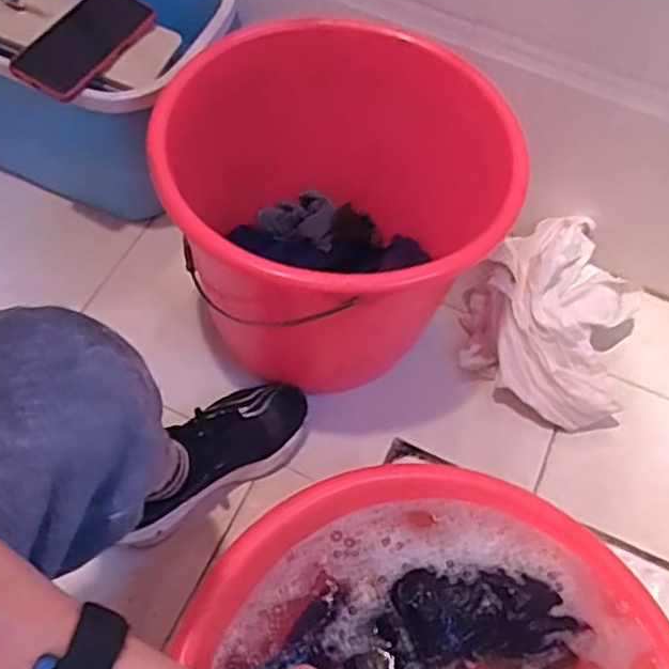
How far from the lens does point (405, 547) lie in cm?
69.6

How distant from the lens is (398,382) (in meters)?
0.94

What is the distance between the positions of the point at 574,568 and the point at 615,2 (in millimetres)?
606

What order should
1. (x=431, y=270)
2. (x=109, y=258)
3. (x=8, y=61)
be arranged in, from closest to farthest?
(x=431, y=270) → (x=8, y=61) → (x=109, y=258)

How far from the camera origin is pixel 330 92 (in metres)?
0.83

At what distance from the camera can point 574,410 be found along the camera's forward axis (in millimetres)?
868

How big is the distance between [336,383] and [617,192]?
45.3 centimetres

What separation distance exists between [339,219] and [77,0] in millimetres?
402

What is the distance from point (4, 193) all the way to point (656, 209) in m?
0.91

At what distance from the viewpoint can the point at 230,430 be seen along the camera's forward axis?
76.0 cm

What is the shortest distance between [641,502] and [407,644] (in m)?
0.38

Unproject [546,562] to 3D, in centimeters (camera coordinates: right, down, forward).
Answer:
(20.7, 22.3, 70.3)

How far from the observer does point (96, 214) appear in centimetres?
102.1

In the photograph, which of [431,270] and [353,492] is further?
[353,492]

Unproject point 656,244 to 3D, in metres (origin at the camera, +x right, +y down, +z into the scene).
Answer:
(0.434, -0.122, 0.977)

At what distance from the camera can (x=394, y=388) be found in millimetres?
936

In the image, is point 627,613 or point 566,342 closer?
point 627,613

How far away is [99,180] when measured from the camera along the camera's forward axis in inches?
37.56

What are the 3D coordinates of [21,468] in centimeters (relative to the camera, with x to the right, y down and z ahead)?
(-14.6, 6.3, 32.7)

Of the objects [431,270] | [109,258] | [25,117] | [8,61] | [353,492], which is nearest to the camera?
[431,270]

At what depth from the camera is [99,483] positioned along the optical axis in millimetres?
353

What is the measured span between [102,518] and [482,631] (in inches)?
16.62

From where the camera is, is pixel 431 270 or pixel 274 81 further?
pixel 274 81
